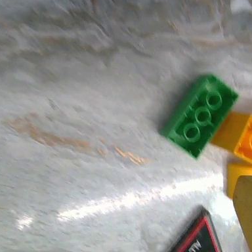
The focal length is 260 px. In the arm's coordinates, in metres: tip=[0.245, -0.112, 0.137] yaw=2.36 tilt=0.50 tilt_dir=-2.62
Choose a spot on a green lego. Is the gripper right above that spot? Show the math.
Green lego: at (200, 115)
Spot straight below the gripper: (87, 141)
Gap right in the picture ≈ 0.091 m
Gap up in the picture ≈ 0.022 m
Picture right, in the arm's axes = (cos(yaw), sin(yaw)) = (cos(2.36), sin(2.36)) = (-0.710, 0.704)
Picture up, in the arm's axes = (-sin(yaw), cos(yaw)) = (-0.704, -0.710)
Move = gap right × picture right + gap up × picture up = 0.091 × (-0.710, 0.704) + 0.022 × (-0.704, -0.710) = (-0.080, 0.048) m
Goal = tip + move = (0.245, -0.112) + (-0.080, 0.048) = (0.165, -0.064) m
Distance to move = √((-0.080)² + 0.048²) = 0.093 m
Lined up (within 0.02 m)? 0.093 ≥ 0.02, so no
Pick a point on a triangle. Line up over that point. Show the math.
Triangle: at (196, 236)
Spot straight below the gripper: (87, 141)
Gap right in the picture ≈ 0.094 m
Gap up in the picture ≈ -0.085 m
Picture right, in the arm's axes = (cos(yaw), sin(yaw)) = (cos(2.36), sin(2.36)) = (-0.710, 0.704)
Picture up, in the arm's axes = (-sin(yaw), cos(yaw)) = (-0.704, -0.710)
Move = gap right × picture right + gap up × picture up = 0.094 × (-0.710, 0.704) + (-0.085) × (-0.704, -0.710) = (-0.007, 0.127) m
Goal = tip + move = (0.245, -0.112) + (-0.007, 0.127) = (0.238, 0.015) m
Distance to move = √((-0.007)² + 0.127²) = 0.127 m
Lined up to begin with (within 0.02 m)? 0.127 ≥ 0.02, so no
